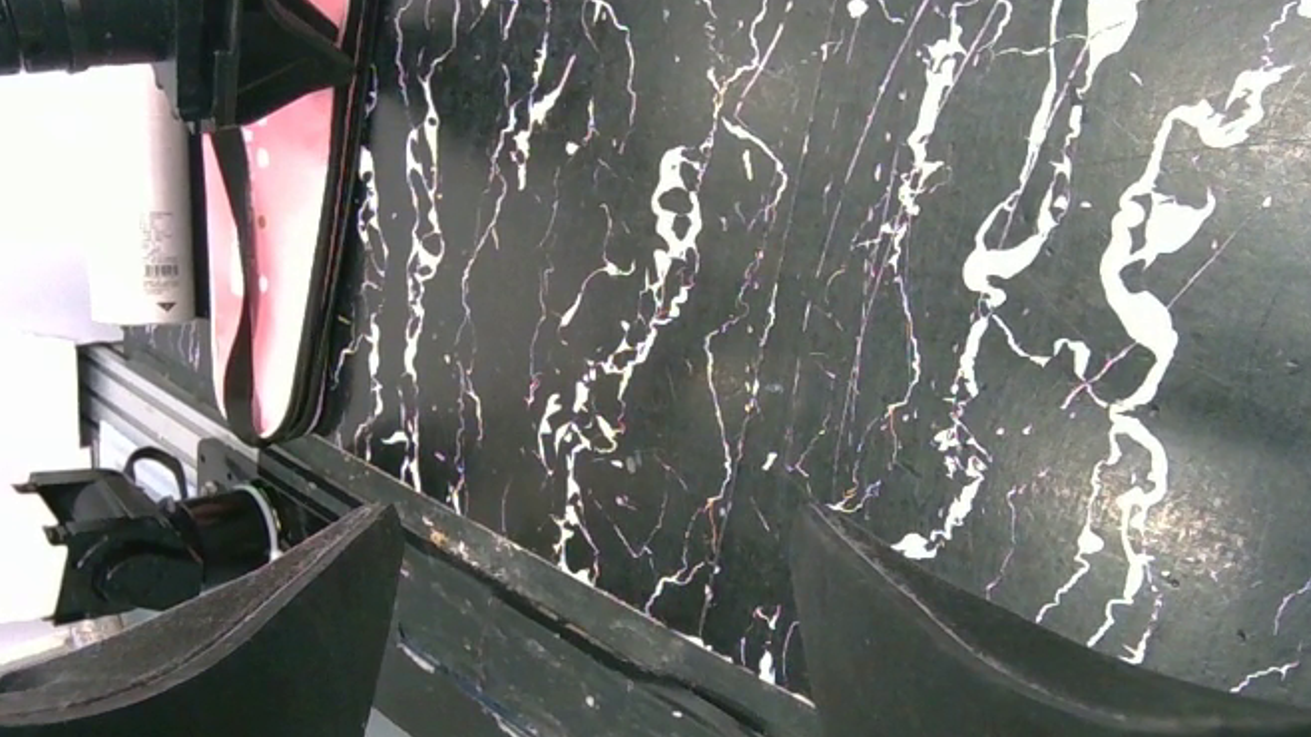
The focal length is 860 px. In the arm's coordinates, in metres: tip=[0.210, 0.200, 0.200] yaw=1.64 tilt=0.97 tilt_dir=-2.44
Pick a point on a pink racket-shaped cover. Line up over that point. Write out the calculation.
Pink racket-shaped cover: pixel (305, 138)
Where the gripper would land: (959, 417)
Error right in the picture ≈ -0.362 m
Error up in the picture ≈ 0.129 m
Picture right, in the arm's axes = (cos(yaw), sin(yaw)) = (cos(1.64), sin(1.64)) = (-0.069, 0.998)
Picture up, in the arm's axes = (-sin(yaw), cos(yaw)) = (-0.998, -0.069)
Move = error right × picture right + error up × picture up = -0.362 × (-0.069, 0.998) + 0.129 × (-0.998, -0.069) = (-0.104, -0.370) m
Goal = tip + move = (0.210, 0.200) + (-0.104, -0.370) = (0.106, -0.170) m
Distance to move = √((-0.104)² + (-0.370)²) = 0.384 m
Lined up before moving (within 0.02 m)? 0.384 ≥ 0.02, so no
